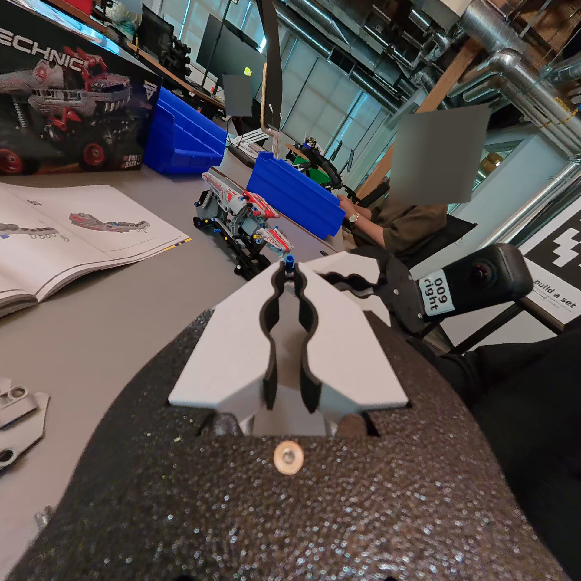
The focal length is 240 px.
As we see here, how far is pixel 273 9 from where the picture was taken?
1009mm

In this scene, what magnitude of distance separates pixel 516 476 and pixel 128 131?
59.2cm

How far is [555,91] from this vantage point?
8.252 ft

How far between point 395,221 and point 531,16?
3763mm

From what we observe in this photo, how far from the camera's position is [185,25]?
4797mm

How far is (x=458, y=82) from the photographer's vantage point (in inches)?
128.57

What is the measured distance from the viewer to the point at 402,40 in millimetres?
4094

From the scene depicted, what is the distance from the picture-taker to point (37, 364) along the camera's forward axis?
0.484 ft

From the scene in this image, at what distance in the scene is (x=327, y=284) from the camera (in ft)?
0.37

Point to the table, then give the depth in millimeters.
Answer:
(182,266), 287 millimeters

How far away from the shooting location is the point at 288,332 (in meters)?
0.30

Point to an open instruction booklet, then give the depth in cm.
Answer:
(78,226), 24.0 cm

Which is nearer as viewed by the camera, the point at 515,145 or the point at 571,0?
the point at 571,0

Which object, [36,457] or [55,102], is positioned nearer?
[36,457]

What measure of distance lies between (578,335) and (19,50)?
1.972ft

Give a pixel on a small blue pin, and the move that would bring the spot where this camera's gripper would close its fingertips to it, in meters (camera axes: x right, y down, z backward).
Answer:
(289, 259), offset (0.000, -0.003, 0.012)

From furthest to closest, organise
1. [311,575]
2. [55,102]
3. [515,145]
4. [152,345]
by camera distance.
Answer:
[515,145] → [55,102] → [152,345] → [311,575]

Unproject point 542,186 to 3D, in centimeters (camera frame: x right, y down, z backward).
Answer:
(327.6, -134.6, -316.7)

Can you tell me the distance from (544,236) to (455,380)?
20.93 inches

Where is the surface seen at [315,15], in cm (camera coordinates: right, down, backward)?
(47.2, -519.7, -460.8)
